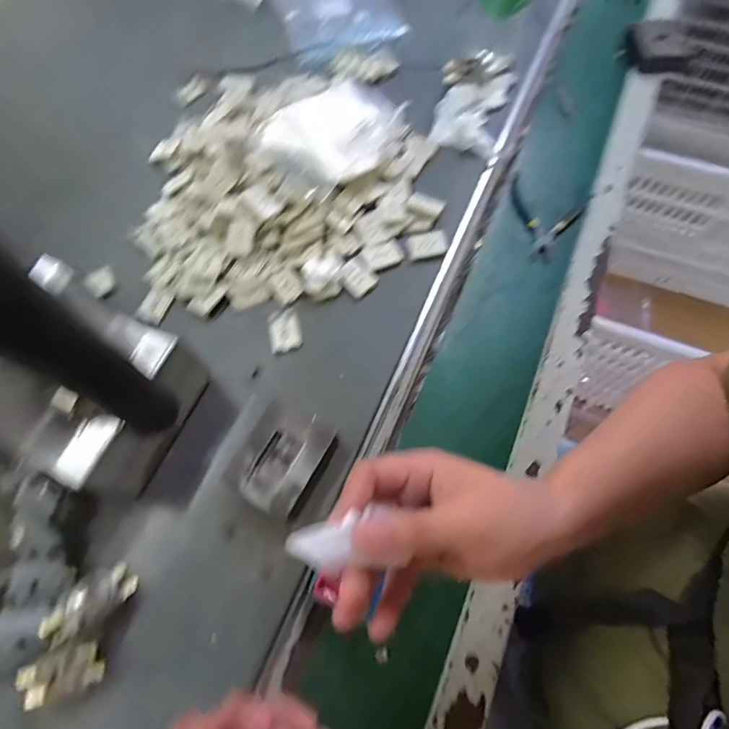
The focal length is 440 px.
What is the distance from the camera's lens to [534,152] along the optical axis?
1.814 feet

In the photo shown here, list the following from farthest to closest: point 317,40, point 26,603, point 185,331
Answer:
1. point 317,40
2. point 185,331
3. point 26,603

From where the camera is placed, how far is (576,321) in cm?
46.6

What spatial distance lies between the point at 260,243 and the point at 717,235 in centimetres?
85.7

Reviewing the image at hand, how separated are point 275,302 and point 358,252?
0.331 feet

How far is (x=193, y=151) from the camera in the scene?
511mm

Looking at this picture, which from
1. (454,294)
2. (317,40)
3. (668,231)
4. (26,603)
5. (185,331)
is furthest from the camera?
(668,231)

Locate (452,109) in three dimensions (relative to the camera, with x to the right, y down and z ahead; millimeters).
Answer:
(105, -303, 524)

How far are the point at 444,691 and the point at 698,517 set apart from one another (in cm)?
23.6

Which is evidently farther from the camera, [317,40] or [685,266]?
[685,266]

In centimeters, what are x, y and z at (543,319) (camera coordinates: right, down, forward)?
(19.1, -4.8, 47.3)

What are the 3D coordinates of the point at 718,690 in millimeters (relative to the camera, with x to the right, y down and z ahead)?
(218, 201, 272)

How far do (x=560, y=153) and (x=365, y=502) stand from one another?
524 millimetres

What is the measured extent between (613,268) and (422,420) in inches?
28.40

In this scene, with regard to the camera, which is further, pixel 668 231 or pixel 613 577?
pixel 668 231

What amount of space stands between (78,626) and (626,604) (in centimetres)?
40.0

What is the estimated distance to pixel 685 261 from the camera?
893 mm

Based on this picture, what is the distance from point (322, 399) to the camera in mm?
418

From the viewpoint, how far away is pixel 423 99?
1.755 ft

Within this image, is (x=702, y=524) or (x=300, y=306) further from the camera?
(x=300, y=306)

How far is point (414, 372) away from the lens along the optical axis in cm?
45.4

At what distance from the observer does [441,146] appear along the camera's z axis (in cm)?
52.0

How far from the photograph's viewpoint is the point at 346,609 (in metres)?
0.212
